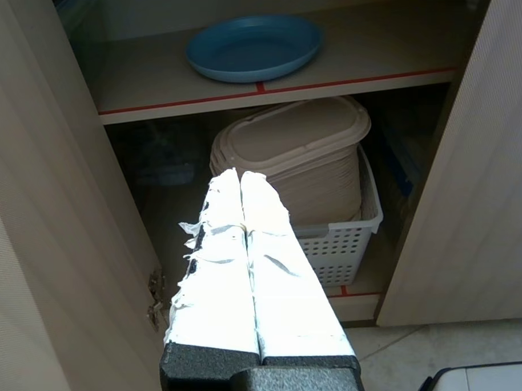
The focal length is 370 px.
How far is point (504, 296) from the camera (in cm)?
61.6
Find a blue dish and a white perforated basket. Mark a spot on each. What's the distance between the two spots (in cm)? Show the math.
Blue dish: at (255, 48), depth ≈ 58.3 cm
White perforated basket: at (333, 241), depth ≈ 63.0 cm
Gap in the image plane ≈ 34.0 cm
Depth gap = 63.0 - 58.3 = 4.7 cm
Total distance = sqrt(gap in the image plane^2 + depth gap^2) = sqrt(34.0^2 + 4.7^2) = 34.3 cm
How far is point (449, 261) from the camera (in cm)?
54.8
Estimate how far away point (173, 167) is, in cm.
105.5
